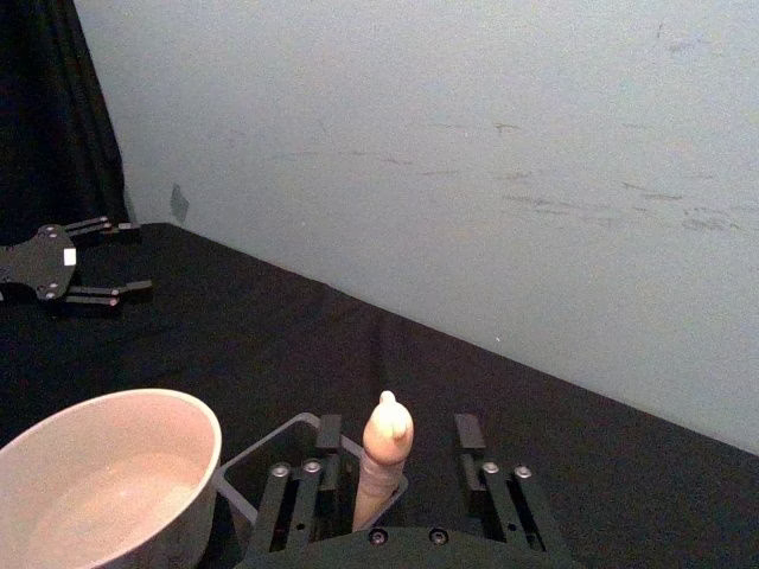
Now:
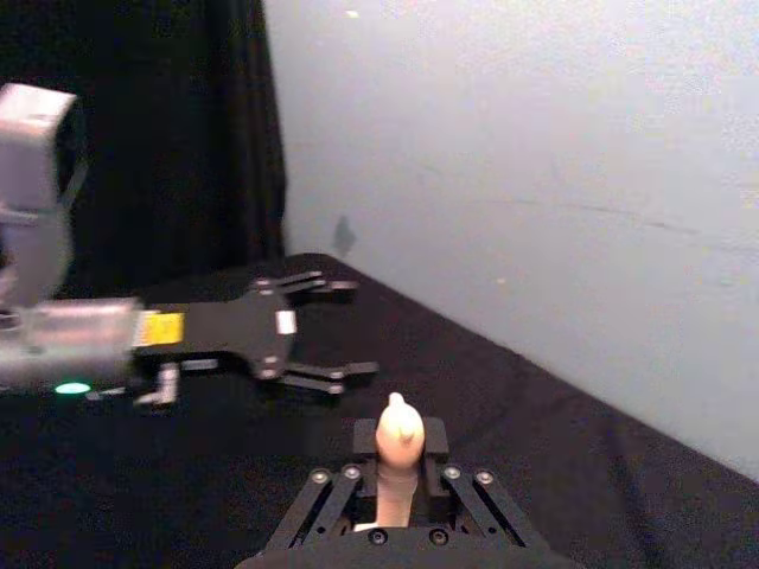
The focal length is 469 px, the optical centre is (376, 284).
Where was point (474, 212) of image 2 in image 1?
[275, 167]
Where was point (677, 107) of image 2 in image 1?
[387, 69]
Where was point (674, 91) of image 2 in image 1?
[382, 57]
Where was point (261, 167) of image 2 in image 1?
[91, 144]
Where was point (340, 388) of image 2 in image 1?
[118, 300]
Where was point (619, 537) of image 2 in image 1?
[363, 389]
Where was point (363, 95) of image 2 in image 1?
[174, 68]
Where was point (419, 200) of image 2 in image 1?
[233, 162]
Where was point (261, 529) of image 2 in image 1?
hidden
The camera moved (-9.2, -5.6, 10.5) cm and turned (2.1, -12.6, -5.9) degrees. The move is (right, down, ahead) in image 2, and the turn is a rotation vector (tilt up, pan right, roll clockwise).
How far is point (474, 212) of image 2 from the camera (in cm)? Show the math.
In image 1: (275, 167)
Lens distortion: small
With the camera's turn undone = (275, 167) rotated by (-2.1, 12.6, 5.9) degrees = (391, 183)
Shift in x = 391 − 474 = -83 px
Pixels from centre = 391 − 376 = 15 px
Depth = (focal length × move right − pixels from centre × move ahead) ÷ shift = (469 × (-9.2) − 15 × 10.5) ÷ (-83) = (-4314.8 − 157.5) ÷ (-83) = -4472.3 ÷ (-83) = 53.9 cm
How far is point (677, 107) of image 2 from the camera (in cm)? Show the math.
In image 1: (387, 69)
Lens distortion: small
With the camera's turn undone = (387, 69) rotated by (-2.1, 12.6, 5.9) degrees = (513, 90)
Shift in x = 513 − 677 = -164 px
Pixels from centre = 513 − 376 = 137 px
Depth = (focal length × move right − pixels from centre × move ahead) ÷ shift = (469 × (-9.2) − 137 × 10.5) ÷ (-164) = (-4314.8 − 1438.5) ÷ (-164) = -5753.3 ÷ (-164) = 35.1 cm
